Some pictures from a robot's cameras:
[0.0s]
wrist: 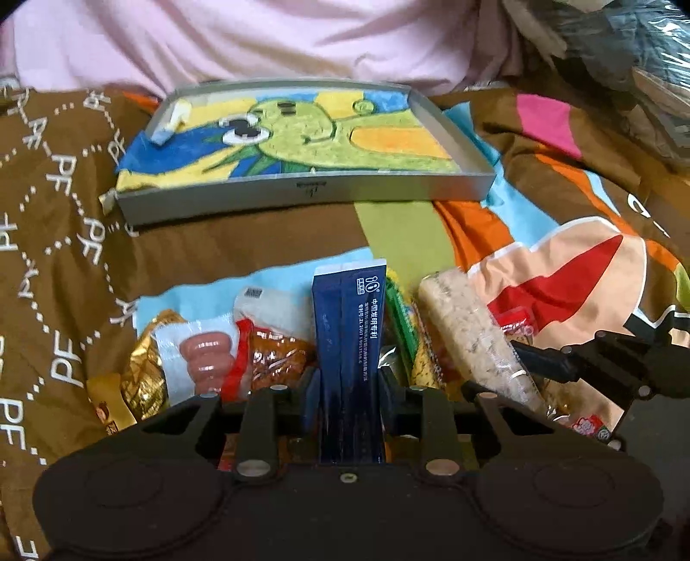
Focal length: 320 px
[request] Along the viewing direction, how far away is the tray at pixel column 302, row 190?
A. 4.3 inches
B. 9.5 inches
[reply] B
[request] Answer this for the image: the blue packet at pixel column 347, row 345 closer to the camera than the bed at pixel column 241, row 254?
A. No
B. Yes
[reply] B
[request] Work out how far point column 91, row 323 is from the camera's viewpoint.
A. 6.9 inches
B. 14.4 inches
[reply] A
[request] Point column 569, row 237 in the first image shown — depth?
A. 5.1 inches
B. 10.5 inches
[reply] B
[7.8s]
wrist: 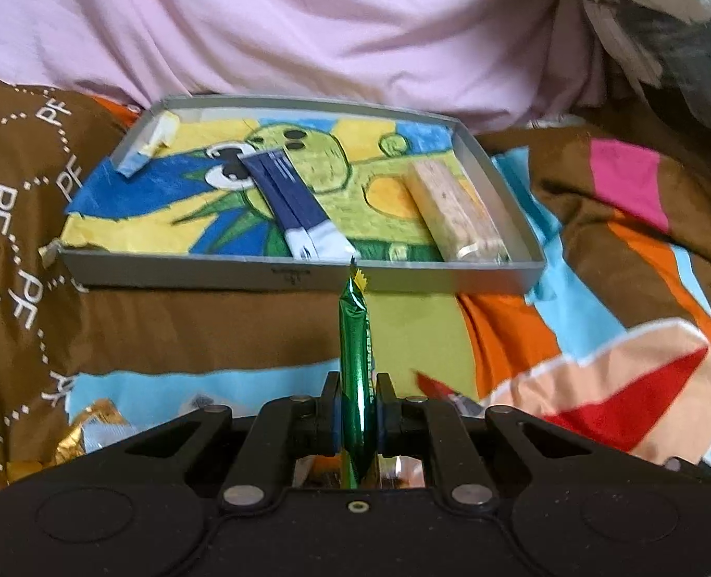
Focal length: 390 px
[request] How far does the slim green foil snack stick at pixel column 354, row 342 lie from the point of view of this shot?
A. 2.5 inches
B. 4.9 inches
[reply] B
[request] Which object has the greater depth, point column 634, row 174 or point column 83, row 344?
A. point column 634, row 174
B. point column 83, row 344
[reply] A
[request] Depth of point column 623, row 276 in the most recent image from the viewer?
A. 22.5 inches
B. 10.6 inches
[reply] B
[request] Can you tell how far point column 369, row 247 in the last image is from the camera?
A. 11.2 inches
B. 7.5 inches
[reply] A
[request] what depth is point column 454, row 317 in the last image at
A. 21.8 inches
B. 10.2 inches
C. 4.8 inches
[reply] B
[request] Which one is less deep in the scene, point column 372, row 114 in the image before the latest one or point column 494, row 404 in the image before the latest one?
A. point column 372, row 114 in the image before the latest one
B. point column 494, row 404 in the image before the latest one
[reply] B
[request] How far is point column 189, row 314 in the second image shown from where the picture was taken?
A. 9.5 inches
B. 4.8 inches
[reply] A
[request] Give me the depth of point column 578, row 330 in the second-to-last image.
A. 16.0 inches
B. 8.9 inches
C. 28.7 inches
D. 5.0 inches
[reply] B
